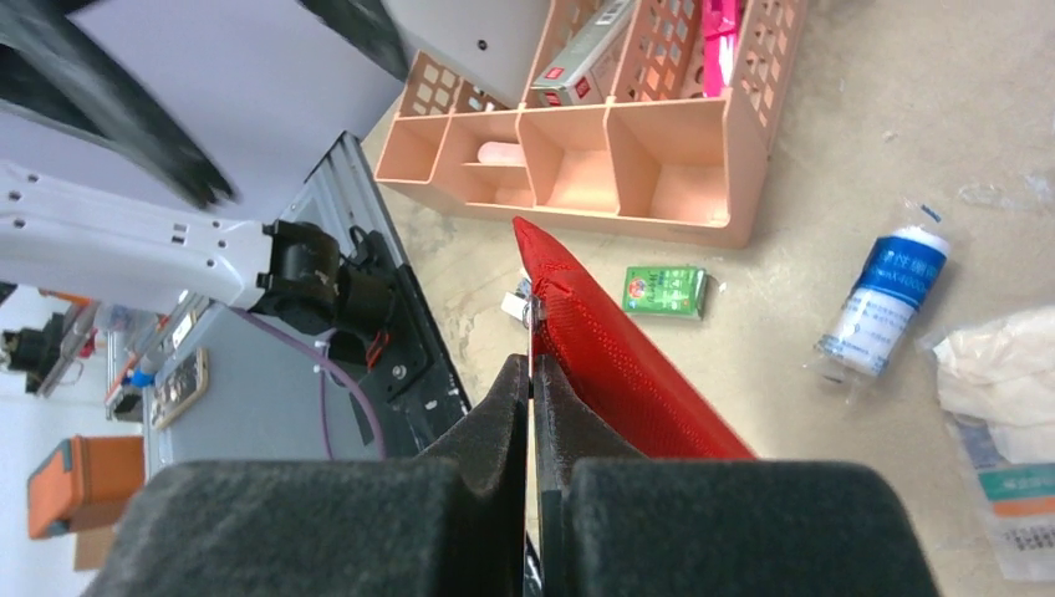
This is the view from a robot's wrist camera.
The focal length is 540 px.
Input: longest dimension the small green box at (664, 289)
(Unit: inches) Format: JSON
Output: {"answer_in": 2.3}
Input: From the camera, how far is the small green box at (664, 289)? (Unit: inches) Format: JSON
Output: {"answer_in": 15.0}
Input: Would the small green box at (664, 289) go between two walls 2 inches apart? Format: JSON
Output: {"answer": true}
